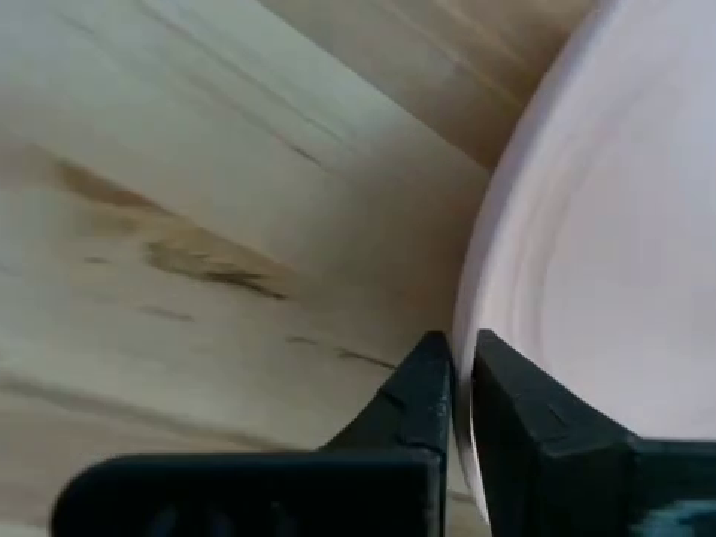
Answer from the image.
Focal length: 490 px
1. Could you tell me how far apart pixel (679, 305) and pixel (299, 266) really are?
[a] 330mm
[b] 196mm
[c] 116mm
c
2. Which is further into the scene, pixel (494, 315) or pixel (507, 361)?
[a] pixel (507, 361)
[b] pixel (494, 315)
b
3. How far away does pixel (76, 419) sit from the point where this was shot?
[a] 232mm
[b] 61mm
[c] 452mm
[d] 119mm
d
